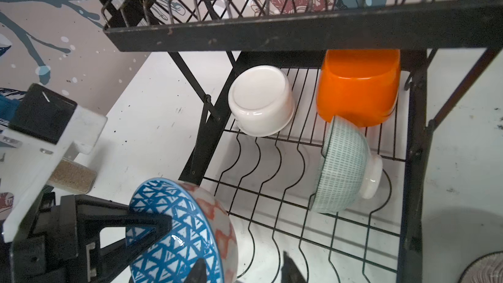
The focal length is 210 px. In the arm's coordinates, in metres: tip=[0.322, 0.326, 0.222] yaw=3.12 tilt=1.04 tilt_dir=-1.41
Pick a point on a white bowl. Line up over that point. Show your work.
White bowl: pixel (261, 102)
Spot straight below the gripper: (289, 278)
Error right in the image ≈ -0.008 m
Error up in the image ≈ 0.214 m
Image right, in the arm's axes = (cos(yaw), sin(yaw)) = (cos(3.12), sin(3.12)) = (-1.000, 0.022)
Image up, in the arm's axes = (-sin(yaw), cos(yaw)) = (-0.022, -1.000)
Move = error right × image right + error up × image up = -0.008 × (-1.000, 0.022) + 0.214 × (-0.022, -1.000) = (0.003, -0.214) m
New position = tip + move = (0.322, 0.326) + (0.003, -0.214) = (0.325, 0.112) m
Length of the move = √(0.003² + (-0.214)²) = 0.214 m
Already lined up (within 0.02 m)? 0.214 ≥ 0.02, so no
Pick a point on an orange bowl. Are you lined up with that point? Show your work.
Orange bowl: pixel (358, 86)
Spot straight below the gripper: (289, 278)
Error right in the image ≈ 0.117 m
Error up in the image ≈ 0.189 m
Image right, in the arm's axes = (cos(yaw), sin(yaw)) = (cos(3.12), sin(3.12)) = (-1.000, 0.022)
Image up, in the arm's axes = (-sin(yaw), cos(yaw)) = (-0.022, -1.000)
Move = error right × image right + error up × image up = 0.117 × (-1.000, 0.022) + 0.189 × (-0.022, -1.000) = (-0.121, -0.186) m
New position = tip + move = (0.322, 0.326) + (-0.121, -0.186) = (0.201, 0.140) m
Length of the move = √((-0.121)² + (-0.186)²) = 0.222 m
Lined up (within 0.02 m)? 0.222 ≥ 0.02, so no
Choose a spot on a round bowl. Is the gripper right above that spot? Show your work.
Round bowl: pixel (180, 239)
Spot straight below the gripper: (289, 278)
Error right in the image ≈ -0.096 m
Error up in the image ≈ 0.032 m
Image right, in the arm's axes = (cos(yaw), sin(yaw)) = (cos(3.12), sin(3.12)) = (-1.000, 0.022)
Image up, in the arm's axes = (-sin(yaw), cos(yaw)) = (-0.022, -1.000)
Move = error right × image right + error up × image up = -0.096 × (-1.000, 0.022) + 0.032 × (-0.022, -1.000) = (0.095, -0.034) m
New position = tip + move = (0.322, 0.326) + (0.095, -0.034) = (0.417, 0.292) m
Length of the move = √(0.095² + (-0.034)²) = 0.101 m
Lined up (within 0.02 m)? 0.101 ≥ 0.02, so no
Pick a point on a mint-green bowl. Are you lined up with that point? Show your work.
Mint-green bowl: pixel (345, 166)
Spot straight below the gripper: (289, 278)
Error right in the image ≈ 0.075 m
Error up in the image ≈ 0.086 m
Image right, in the arm's axes = (cos(yaw), sin(yaw)) = (cos(3.12), sin(3.12)) = (-1.000, 0.022)
Image up, in the arm's axes = (-sin(yaw), cos(yaw)) = (-0.022, -1.000)
Move = error right × image right + error up × image up = 0.075 × (-1.000, 0.022) + 0.086 × (-0.022, -1.000) = (-0.077, -0.084) m
New position = tip + move = (0.322, 0.326) + (-0.077, -0.084) = (0.245, 0.242) m
Length of the move = √((-0.077)² + (-0.084)²) = 0.114 m
Lined up (within 0.02 m)? 0.114 ≥ 0.02, so no
